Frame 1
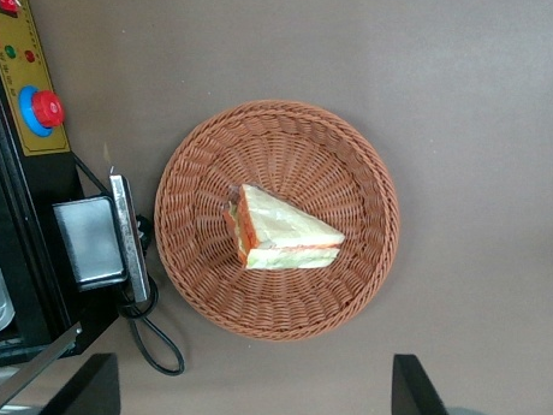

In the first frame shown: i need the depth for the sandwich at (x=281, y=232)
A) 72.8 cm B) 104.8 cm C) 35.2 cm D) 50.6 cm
D) 50.6 cm

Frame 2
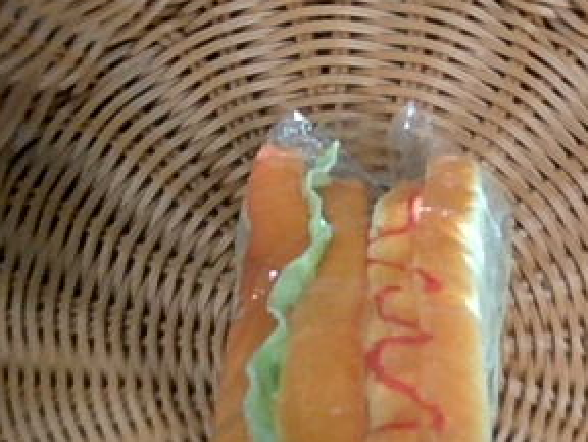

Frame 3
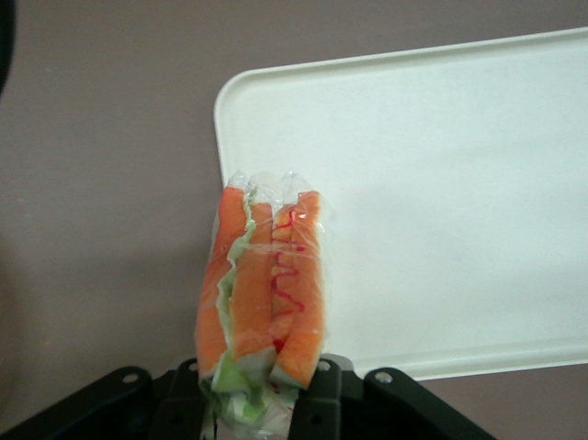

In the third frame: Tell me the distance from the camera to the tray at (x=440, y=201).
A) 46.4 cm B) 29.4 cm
B) 29.4 cm

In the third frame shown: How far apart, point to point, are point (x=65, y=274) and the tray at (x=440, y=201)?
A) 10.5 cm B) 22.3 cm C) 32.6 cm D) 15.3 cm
C) 32.6 cm

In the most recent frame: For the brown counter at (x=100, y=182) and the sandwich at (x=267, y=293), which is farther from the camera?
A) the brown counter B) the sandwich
A) the brown counter

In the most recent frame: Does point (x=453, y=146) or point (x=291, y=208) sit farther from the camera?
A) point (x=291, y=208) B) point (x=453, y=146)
B) point (x=453, y=146)

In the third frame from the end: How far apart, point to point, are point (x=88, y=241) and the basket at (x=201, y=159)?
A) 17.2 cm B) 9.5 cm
A) 17.2 cm

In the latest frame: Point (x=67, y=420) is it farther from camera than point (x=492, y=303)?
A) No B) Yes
A) No

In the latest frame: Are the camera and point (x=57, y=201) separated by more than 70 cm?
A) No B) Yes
A) No

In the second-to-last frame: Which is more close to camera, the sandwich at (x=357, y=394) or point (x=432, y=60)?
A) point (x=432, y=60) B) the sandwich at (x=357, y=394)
B) the sandwich at (x=357, y=394)

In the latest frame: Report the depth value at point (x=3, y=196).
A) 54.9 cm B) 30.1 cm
B) 30.1 cm

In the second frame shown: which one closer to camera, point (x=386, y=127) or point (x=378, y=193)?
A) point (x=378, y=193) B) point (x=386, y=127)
A) point (x=378, y=193)

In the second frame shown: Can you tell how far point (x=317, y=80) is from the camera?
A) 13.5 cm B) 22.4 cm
B) 22.4 cm

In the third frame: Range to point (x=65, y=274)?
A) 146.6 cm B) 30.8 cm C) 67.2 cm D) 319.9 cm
B) 30.8 cm

